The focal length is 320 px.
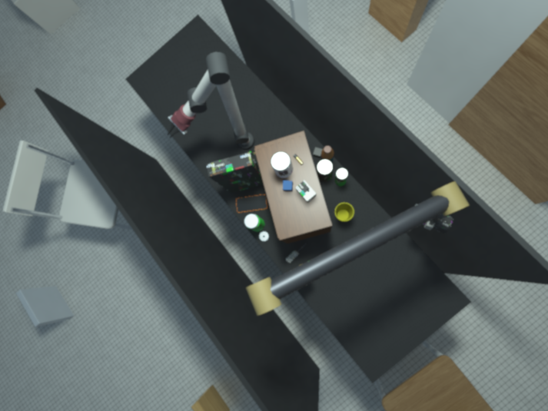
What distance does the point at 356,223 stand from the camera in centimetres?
150.5

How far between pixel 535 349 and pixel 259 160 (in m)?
2.127

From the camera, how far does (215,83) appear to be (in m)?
1.051

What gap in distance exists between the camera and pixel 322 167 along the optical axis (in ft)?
4.711

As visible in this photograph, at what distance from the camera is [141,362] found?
7.849ft

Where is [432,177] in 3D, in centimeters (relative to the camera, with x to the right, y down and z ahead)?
(60.1, -10.8, 124.7)

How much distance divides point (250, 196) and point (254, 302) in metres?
0.856

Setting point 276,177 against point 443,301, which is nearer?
point 276,177

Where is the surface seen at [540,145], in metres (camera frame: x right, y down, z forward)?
(1.444, -0.324, 1.792)

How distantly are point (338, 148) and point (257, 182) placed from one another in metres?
0.720

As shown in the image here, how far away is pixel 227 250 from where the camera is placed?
241.2 cm

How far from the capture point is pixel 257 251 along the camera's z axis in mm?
2399

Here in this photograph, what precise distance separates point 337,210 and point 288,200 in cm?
29.4

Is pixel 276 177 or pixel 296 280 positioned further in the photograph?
pixel 276 177

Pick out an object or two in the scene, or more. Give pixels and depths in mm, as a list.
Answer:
- jar (254, 223): 1425 mm
- can (341, 177): 1416 mm
- box (306, 191): 1226 mm

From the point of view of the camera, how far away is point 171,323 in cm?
240.7

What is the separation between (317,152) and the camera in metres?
1.552

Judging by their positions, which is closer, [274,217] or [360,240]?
[360,240]
